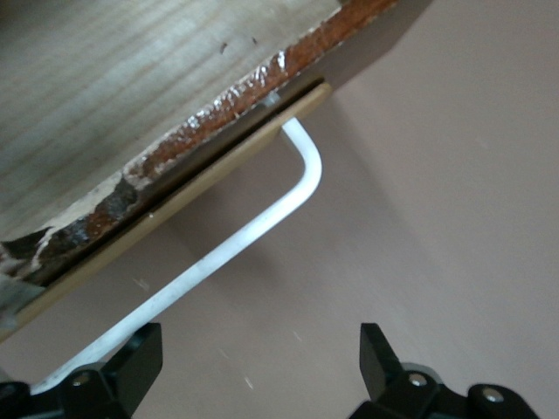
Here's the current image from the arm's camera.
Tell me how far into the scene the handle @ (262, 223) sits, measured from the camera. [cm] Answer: 14.3 cm.
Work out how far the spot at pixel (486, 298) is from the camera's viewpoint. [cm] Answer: 29.5 cm.
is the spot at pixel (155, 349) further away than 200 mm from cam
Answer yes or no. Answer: No.
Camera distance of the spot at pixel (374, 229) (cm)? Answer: 29.2 cm.
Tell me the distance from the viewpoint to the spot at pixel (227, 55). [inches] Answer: 7.2 in.
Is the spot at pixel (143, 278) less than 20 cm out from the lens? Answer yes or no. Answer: No.
